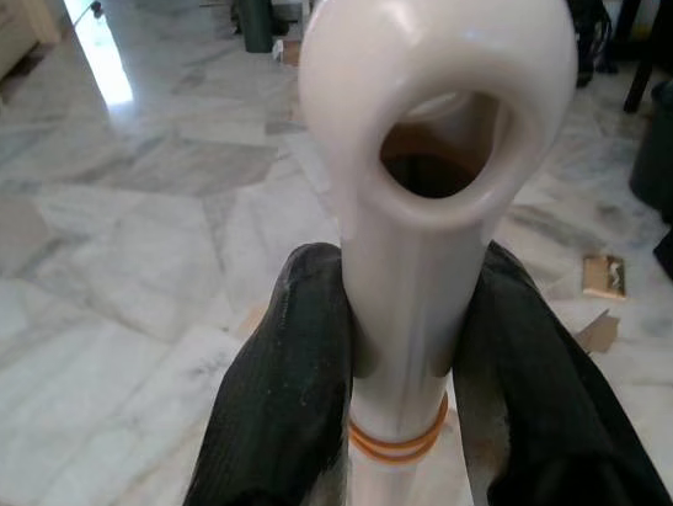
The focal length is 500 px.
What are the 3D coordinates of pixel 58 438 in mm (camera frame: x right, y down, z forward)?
(-494, 330, 929)

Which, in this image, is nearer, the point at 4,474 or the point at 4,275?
the point at 4,474

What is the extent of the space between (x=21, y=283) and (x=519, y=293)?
1364 mm

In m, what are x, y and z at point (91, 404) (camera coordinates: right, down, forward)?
(-0.456, 0.282, 0.969)

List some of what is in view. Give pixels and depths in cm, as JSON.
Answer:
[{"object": "broom", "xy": [437, 127], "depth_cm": 6.3}]

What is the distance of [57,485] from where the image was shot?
0.875 meters

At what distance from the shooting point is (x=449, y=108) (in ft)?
0.202

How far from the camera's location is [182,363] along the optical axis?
3.345 feet

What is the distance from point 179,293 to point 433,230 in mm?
1158

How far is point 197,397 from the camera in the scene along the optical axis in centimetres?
96.4

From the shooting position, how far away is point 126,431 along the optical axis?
36.53 inches

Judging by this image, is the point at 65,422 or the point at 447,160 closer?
the point at 447,160

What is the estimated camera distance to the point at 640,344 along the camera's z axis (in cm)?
98.8

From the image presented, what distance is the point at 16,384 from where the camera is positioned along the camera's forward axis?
1009 mm

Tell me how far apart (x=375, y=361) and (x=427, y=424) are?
3.1 centimetres

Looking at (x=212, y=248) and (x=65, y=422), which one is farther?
(x=212, y=248)

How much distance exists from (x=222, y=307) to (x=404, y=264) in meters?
1.090

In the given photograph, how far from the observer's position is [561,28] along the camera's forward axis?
6.1cm
